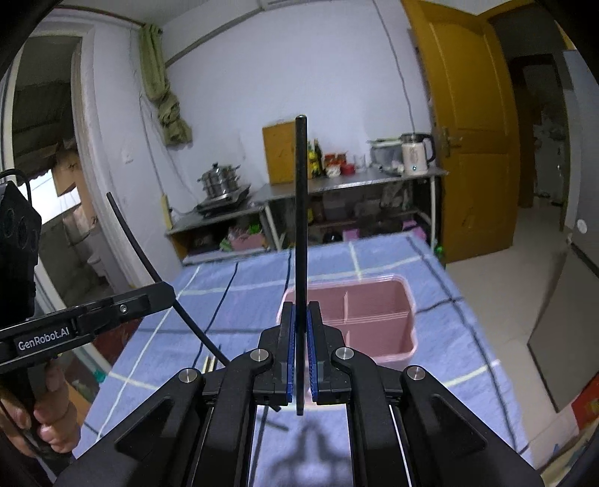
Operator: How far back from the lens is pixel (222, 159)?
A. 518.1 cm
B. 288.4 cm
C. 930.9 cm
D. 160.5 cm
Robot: D.
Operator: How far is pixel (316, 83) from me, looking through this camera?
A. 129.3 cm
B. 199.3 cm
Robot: A.
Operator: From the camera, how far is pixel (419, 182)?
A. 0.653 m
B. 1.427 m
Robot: B.
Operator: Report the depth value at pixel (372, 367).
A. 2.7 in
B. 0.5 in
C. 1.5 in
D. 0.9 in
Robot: A.
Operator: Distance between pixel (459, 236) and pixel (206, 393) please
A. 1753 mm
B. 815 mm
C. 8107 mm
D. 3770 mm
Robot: A.
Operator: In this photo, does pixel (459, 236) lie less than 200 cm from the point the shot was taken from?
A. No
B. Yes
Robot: B.
